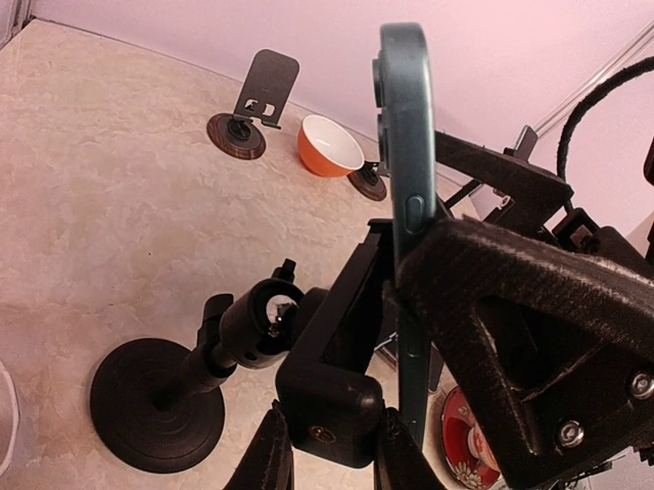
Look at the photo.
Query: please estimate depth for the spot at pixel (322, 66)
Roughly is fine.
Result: approx. 63 cm
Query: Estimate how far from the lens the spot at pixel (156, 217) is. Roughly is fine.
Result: approx. 35 cm
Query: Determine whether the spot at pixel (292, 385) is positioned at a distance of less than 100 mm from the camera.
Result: yes
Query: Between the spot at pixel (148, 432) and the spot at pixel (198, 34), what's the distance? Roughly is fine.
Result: approx. 59 cm
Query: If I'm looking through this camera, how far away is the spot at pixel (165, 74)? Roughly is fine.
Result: approx. 48 cm
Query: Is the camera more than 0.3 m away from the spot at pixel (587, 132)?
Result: yes
